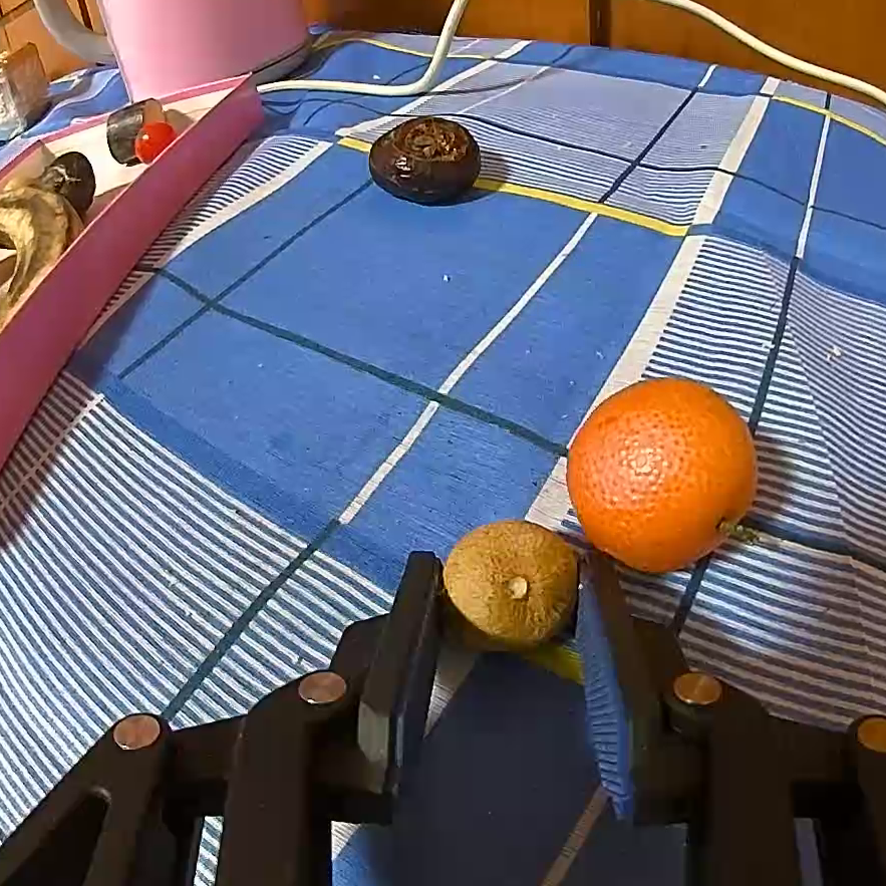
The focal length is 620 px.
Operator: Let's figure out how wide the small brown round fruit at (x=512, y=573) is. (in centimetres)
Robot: About 2.4 cm across.
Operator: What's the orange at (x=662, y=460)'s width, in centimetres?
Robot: Roughly 3.6 cm.
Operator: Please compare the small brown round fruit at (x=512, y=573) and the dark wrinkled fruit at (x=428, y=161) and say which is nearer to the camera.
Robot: The small brown round fruit is nearer.
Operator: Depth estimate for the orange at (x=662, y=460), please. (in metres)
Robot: Its depth is about 0.105 m.
